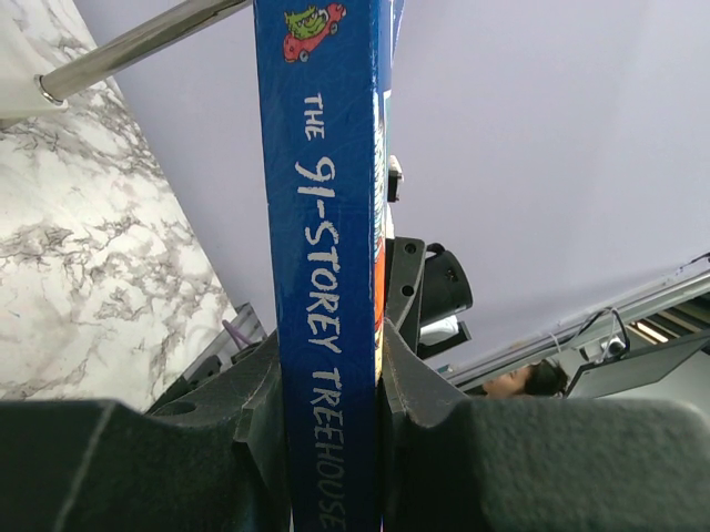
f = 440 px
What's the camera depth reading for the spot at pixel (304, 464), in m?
0.107 metres
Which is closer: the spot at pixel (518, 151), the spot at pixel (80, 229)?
the spot at pixel (80, 229)
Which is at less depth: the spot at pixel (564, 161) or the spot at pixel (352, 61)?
the spot at pixel (352, 61)
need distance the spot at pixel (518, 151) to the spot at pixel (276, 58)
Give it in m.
0.744 metres
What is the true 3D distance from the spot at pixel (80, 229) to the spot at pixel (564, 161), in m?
0.731 metres
